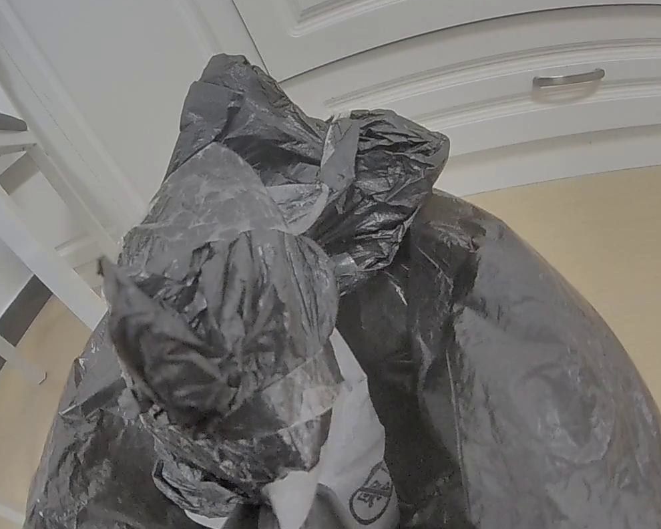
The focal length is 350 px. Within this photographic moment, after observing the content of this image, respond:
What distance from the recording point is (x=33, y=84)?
1.469 feet

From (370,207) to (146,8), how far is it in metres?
0.518

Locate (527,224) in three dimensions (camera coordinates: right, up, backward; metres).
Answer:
(0.286, 0.062, -0.478)

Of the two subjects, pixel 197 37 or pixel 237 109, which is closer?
pixel 237 109

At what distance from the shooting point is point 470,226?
122mm

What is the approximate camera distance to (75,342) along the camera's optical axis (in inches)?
25.78

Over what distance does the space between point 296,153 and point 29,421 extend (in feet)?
2.603

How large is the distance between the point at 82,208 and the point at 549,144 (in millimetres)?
798

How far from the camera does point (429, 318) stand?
11.4 cm

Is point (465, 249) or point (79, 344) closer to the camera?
point (465, 249)

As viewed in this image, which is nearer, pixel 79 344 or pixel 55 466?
pixel 55 466

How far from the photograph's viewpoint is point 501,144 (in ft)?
1.621

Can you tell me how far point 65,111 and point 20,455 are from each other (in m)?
0.653

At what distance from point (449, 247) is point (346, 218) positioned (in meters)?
0.040

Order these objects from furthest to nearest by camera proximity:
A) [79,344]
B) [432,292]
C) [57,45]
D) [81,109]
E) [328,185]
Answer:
[79,344], [81,109], [57,45], [432,292], [328,185]

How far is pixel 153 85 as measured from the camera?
46.8 cm

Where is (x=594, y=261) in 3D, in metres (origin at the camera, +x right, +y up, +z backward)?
(0.335, 0.012, -0.390)

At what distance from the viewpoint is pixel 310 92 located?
1.546 feet

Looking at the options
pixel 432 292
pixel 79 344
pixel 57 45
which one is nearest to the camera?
pixel 432 292

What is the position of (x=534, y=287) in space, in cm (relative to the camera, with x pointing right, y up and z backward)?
(6.2, -0.6, -9.9)

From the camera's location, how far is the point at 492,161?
0.523 m

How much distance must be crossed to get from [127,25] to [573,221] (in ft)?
2.275

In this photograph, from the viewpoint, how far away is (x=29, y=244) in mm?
242
